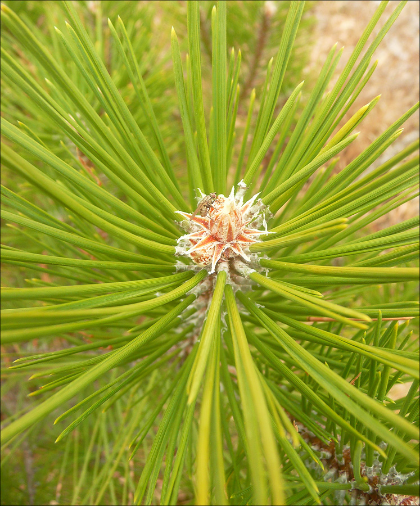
Input: Please determine how far apart pixel [350, 91] and the star-shaped bud scale at [224, 230] are. Tell me briefly.
Output: From pixel [350, 91] to the star-shaped bud scale at [224, 230] it is 27 millimetres.
Input: Measure the straight-line distance from pixel [173, 424] to pixel [198, 174]. Tell me briefly.
Output: A string stretched from pixel [173, 424] to pixel [198, 174] would measure 39 millimetres.
Input: What's the depth to the star-shaped bud scale at [224, 230]? Tell me briefly.
Output: Measured from the camera, the star-shaped bud scale at [224, 230] is 68 millimetres away.
Input: Quick one: depth of pixel [350, 91]? Tell me briefly.
Output: Pixel [350, 91] lies at roughly 68 millimetres from the camera.
